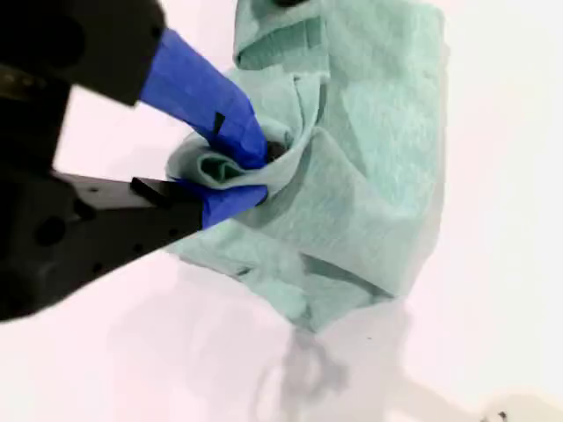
Query: What's the distance to the surface at (387, 355) from the camera position, in metres?
Result: About 0.158 meters from the camera.
Query: How far back from the lens is the surface at (454, 311), in metres?
Result: It's about 0.140 meters away.
Query: Tell me the distance from the viewpoint to the surface at (511, 148). [metres]
Result: I'd estimate 0.129 meters.
